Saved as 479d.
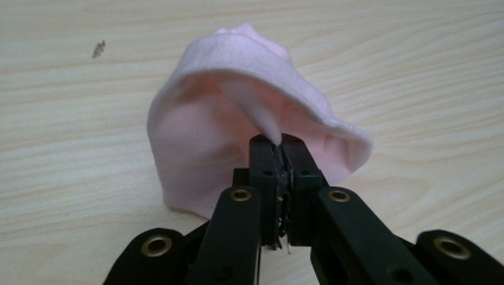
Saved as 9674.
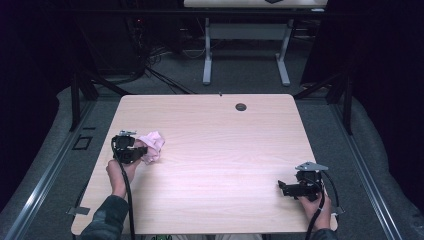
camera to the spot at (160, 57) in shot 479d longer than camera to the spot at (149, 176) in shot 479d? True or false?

true

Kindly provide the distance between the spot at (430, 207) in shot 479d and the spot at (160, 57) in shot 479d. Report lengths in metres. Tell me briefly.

The distance is about 0.202 meters.

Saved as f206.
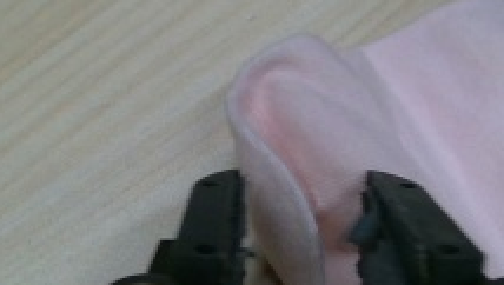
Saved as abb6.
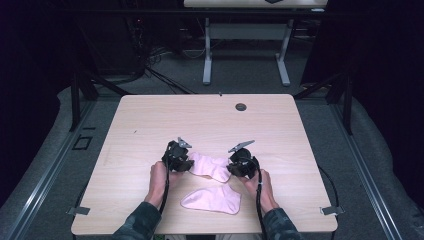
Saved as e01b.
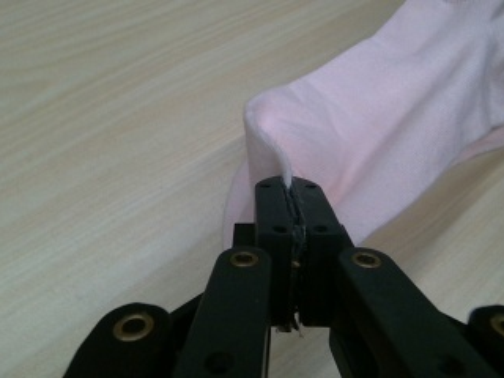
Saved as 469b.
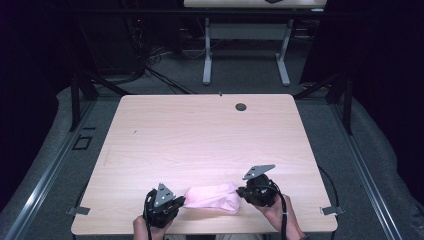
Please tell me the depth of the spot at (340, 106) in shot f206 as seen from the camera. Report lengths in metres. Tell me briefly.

0.106 meters, roughly.

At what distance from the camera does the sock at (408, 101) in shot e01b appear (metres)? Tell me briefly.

Somewhere near 0.133 meters.

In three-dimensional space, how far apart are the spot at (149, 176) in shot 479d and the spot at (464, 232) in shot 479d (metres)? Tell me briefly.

It's about 0.192 meters.

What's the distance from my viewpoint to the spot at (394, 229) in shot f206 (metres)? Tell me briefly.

0.082 meters or so.

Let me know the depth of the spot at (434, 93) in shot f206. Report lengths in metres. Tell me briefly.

Close to 0.118 meters.

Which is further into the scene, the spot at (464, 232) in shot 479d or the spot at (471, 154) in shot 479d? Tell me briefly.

The spot at (471, 154) in shot 479d is more distant.

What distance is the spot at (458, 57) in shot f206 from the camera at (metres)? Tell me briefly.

Roughly 0.123 meters from the viewpoint.

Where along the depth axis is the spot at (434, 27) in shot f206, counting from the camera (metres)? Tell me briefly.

0.140 meters, roughly.

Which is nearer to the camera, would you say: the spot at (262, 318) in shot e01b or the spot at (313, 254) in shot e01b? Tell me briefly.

Pretty sure it's the spot at (262, 318) in shot e01b.

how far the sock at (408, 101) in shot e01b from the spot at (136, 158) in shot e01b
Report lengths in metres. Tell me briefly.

0.126 meters or so.

